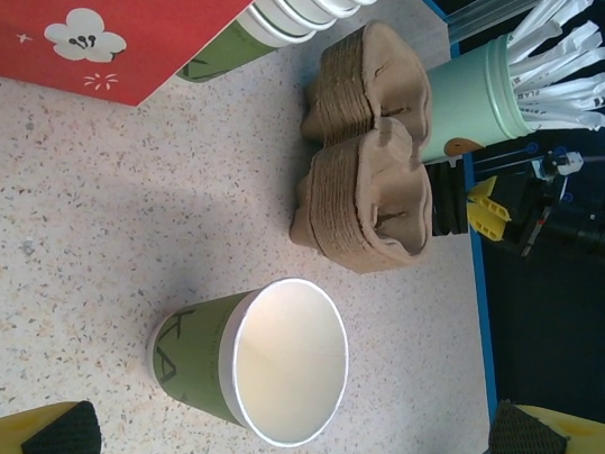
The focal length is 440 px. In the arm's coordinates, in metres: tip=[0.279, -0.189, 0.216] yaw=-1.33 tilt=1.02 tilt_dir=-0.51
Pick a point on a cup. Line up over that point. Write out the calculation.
Cup: pixel (267, 368)
Where the gripper would land: (10, 380)
Gap right in the image ~ 0.134 m
Gap up in the image ~ 0.006 m
Image right, in the arm's axes = (cos(yaw), sin(yaw)) = (cos(-1.33), sin(-1.33)) = (0.238, -0.971)
Image up, in the arm's axes = (-sin(yaw), cos(yaw)) = (0.971, 0.238)
Move = gap right * image right + gap up * image up = 0.134 * (0.238, -0.971) + 0.006 * (0.971, 0.238) = (0.038, -0.129) m
Target = tip + move = (0.279, -0.189) + (0.038, -0.129) = (0.317, -0.318) m
Distance to move = sqrt(0.038**2 + (-0.129)**2) = 0.134 m
Lined up before the move (within 0.02 m)? 0.134 >= 0.02, so no
